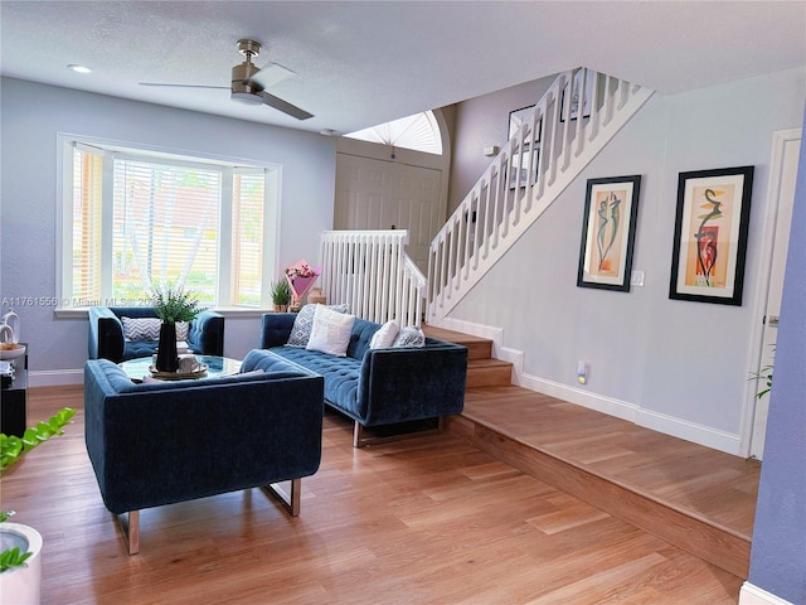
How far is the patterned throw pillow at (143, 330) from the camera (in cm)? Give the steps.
Endpoints: (122, 327), (160, 328)
True size ≈ 33.9 cm
Apparent size = sqrt((160 - 122)^2 + (328 - 327)^2) = 38 px
Focal length ≈ 550 px
Depth = focal length * true size / apparent size = 550 * 33.9 / 38 = 490.7 cm
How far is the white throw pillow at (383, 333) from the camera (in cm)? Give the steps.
Endpoints: (393, 319), (378, 349)
True size ≈ 24.4 cm
Apparent size = sqrt((393 - 378)^2 + (349 - 319)^2) = 34 px
Depth = focal length * true size / apparent size = 550 * 24.4 / 34 = 394.7 cm
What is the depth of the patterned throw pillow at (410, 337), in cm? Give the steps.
Endpoints: (393, 343), (425, 343)
True size ≈ 23.6 cm
Apparent size = 425 - 393 = 32 px
Depth = focal length * true size / apparent size = 550 * 23.6 / 32 = 405.6 cm
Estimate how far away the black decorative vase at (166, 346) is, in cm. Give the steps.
Endpoints: (166, 321), (166, 372)
True size ≈ 30.8 cm
Apparent size = 372 - 321 = 51 px
Depth = focal length * true size / apparent size = 550 * 30.8 / 51 = 332.2 cm
